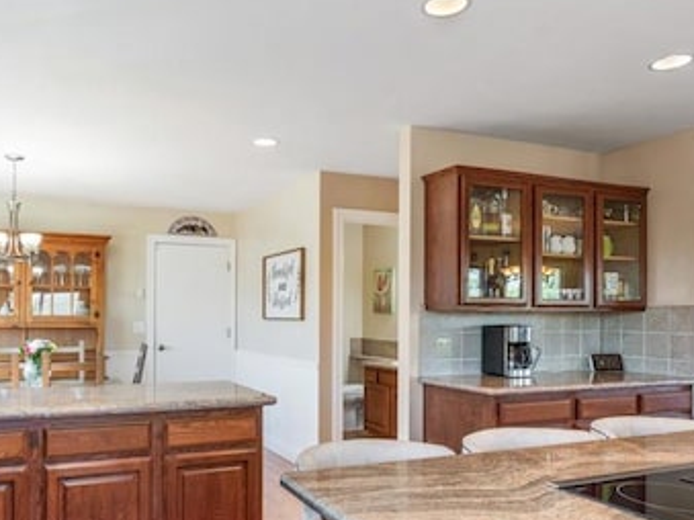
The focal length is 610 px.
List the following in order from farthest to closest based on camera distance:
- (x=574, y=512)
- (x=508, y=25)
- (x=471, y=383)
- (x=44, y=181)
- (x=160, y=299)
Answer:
1. (x=160, y=299)
2. (x=44, y=181)
3. (x=471, y=383)
4. (x=508, y=25)
5. (x=574, y=512)

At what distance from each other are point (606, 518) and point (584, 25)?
6.62 feet

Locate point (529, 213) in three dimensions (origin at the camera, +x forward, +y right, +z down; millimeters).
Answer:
(3831, 1064, -256)

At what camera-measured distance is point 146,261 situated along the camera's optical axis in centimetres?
608

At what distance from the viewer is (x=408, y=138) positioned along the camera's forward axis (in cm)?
380

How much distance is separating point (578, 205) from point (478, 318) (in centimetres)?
93

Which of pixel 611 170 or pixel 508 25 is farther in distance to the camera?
pixel 611 170

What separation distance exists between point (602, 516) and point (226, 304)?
17.9ft

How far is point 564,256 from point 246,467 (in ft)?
8.22

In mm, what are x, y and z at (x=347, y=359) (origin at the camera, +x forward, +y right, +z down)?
(6525, -23, 1084)

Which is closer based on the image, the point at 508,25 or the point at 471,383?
the point at 508,25

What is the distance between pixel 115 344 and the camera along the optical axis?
5921mm

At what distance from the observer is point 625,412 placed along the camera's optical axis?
3651mm

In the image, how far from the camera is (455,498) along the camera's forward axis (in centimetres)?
122

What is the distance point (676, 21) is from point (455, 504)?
7.24 feet

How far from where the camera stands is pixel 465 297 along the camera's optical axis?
3.61 meters

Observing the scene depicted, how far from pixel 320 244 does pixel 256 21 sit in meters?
2.46

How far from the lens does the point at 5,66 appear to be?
268 cm

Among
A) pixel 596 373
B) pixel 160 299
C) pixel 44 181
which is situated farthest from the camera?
pixel 160 299

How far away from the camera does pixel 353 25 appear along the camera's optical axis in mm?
2466

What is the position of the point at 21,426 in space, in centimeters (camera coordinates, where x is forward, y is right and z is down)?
(202, -117, 60)

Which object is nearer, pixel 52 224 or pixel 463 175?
pixel 463 175

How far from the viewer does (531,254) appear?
12.5 feet
